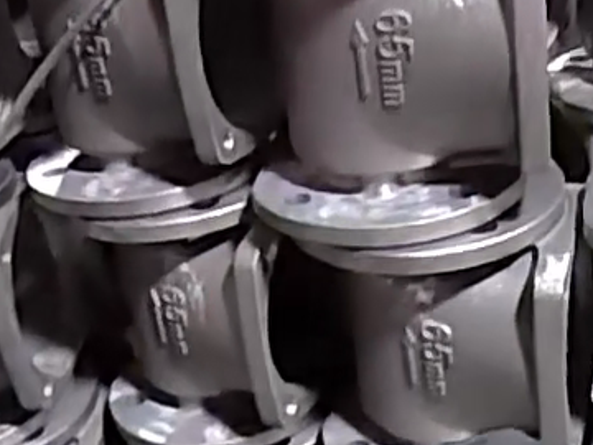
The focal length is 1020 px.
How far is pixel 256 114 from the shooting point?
27.66 inches

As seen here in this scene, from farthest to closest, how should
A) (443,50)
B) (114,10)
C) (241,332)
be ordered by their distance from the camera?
1. (241,332)
2. (114,10)
3. (443,50)

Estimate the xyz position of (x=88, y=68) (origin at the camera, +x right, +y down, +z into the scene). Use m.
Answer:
(-0.133, -0.099, 0.654)

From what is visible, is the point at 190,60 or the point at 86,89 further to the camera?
the point at 86,89

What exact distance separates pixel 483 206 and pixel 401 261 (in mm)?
59

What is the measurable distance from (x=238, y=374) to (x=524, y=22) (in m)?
0.337

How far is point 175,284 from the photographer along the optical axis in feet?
2.319

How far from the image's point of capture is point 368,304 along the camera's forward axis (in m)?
0.646

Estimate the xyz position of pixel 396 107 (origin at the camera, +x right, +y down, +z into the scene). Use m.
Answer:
(0.057, -0.065, 0.575)

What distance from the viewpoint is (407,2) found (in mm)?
539

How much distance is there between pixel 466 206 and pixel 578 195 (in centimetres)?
10.7

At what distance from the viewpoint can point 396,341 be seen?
648 millimetres

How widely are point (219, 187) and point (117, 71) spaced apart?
10.1cm

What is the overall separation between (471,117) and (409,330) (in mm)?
146

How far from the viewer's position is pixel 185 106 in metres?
0.630

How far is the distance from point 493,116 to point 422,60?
2.11 inches

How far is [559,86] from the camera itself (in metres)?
0.735

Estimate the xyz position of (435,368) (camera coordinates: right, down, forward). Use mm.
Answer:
(88, 91, 640)

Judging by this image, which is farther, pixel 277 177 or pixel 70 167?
pixel 70 167

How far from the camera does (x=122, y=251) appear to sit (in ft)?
2.855

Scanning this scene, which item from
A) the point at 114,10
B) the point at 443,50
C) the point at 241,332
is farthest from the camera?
the point at 241,332

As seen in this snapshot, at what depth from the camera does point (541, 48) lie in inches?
21.17

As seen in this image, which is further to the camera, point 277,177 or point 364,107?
point 277,177
